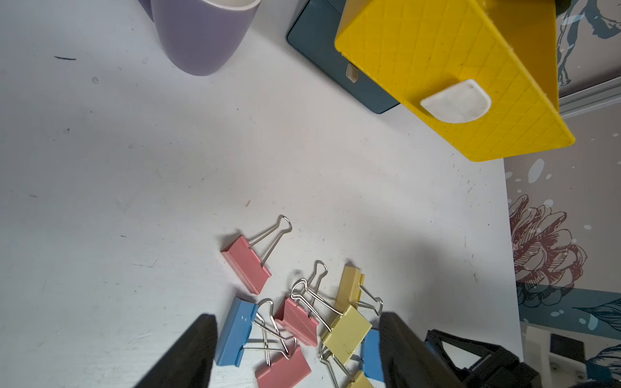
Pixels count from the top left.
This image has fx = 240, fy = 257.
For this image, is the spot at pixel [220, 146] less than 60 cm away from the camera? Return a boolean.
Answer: True
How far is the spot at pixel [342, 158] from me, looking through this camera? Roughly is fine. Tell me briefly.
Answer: It's 35 cm away.
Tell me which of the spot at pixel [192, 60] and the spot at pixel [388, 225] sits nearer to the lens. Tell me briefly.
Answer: Should be the spot at pixel [192, 60].
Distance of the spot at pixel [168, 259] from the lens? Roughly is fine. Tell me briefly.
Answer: 21 cm or so.
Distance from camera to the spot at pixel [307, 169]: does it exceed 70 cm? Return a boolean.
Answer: False
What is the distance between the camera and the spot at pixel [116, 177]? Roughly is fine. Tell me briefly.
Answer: 20 cm or so.
